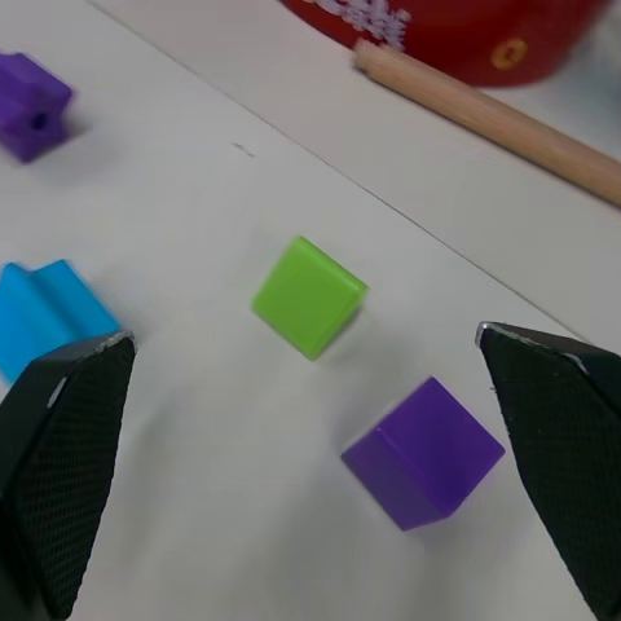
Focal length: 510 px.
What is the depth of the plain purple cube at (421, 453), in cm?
11.9
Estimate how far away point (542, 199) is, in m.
0.254
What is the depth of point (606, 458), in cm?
6.6
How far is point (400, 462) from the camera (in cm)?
12.8
